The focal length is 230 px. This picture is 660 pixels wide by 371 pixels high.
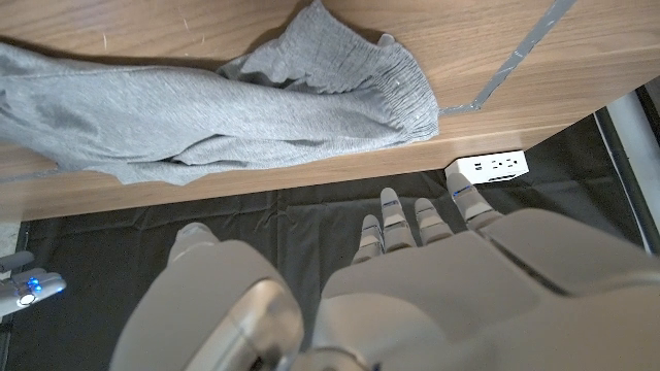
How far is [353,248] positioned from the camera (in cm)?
54.9

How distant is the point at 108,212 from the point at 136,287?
0.21 metres

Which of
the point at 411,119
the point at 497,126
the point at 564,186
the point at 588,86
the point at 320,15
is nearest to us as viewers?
the point at 320,15

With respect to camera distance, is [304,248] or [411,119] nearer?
[411,119]

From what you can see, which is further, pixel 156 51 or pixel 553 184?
pixel 553 184

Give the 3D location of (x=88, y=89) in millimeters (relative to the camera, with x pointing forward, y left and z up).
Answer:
(192, 204, 83)

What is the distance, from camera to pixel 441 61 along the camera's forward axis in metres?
0.24

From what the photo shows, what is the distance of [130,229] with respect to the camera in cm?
60.8

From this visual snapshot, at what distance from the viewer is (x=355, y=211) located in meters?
0.57

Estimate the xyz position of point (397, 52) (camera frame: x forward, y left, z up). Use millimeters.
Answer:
(200, -58, 116)

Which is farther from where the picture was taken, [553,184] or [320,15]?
[553,184]

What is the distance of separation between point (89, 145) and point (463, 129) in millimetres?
533

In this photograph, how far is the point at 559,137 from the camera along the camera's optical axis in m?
0.57

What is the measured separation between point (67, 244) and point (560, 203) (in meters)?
1.26

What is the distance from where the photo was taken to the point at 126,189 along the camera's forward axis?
486mm

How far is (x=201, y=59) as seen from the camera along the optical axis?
0.20 meters

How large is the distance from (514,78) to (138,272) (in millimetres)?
830

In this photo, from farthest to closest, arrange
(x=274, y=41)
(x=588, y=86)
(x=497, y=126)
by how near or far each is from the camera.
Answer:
(x=497, y=126)
(x=588, y=86)
(x=274, y=41)

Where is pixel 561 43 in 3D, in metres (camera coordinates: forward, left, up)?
(0.230, -0.232, 0.141)

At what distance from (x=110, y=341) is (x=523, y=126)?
0.98 metres

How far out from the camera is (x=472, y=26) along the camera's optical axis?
20.1 centimetres

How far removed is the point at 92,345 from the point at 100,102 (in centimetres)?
66.0

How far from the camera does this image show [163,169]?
0.34m
